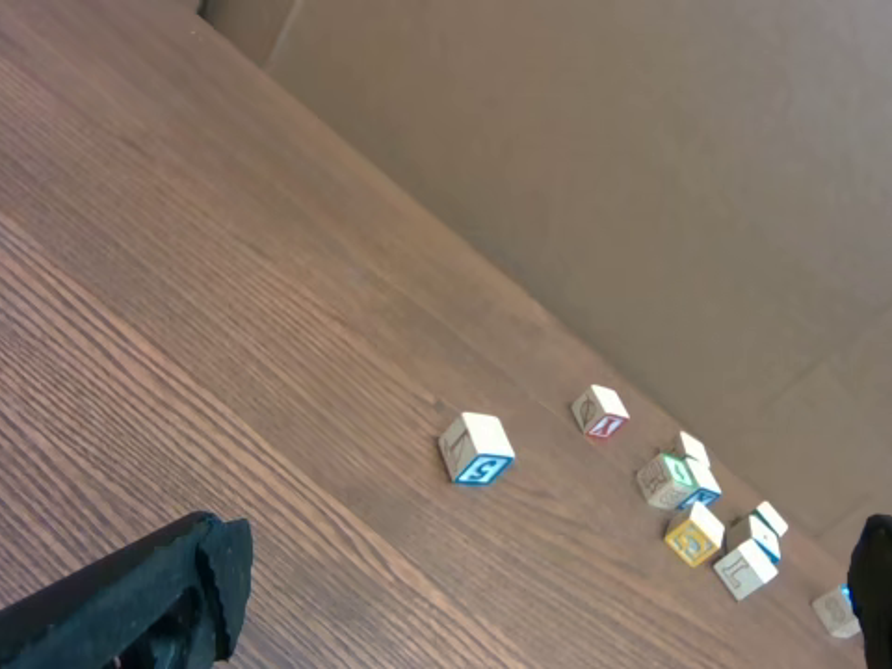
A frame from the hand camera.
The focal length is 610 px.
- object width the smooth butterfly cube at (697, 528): 37 mm
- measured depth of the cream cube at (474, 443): 347 mm
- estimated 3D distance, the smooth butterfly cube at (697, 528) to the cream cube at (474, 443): 201 mm
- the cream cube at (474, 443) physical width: 38 mm
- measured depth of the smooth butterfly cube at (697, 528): 445 mm
